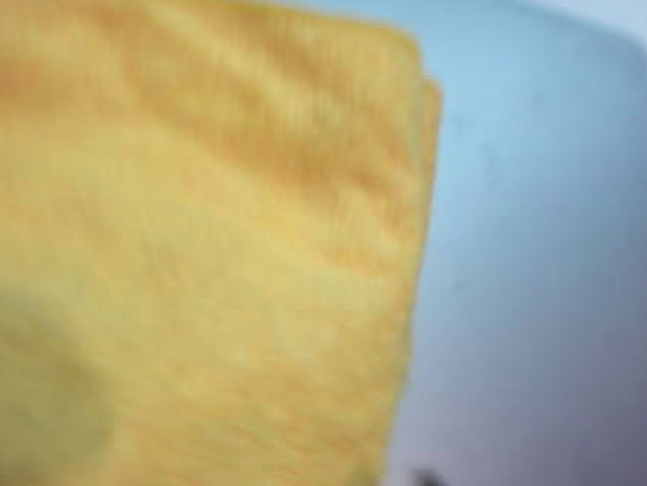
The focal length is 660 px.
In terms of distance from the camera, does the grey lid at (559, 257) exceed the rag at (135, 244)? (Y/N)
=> Y
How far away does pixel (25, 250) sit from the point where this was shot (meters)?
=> around 0.121 meters
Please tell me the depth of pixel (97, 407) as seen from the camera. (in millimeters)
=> around 111 millimeters
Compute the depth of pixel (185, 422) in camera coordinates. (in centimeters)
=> around 11.6 centimeters
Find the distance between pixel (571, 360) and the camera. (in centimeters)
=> around 18.4 centimeters
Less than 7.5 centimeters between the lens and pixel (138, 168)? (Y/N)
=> N
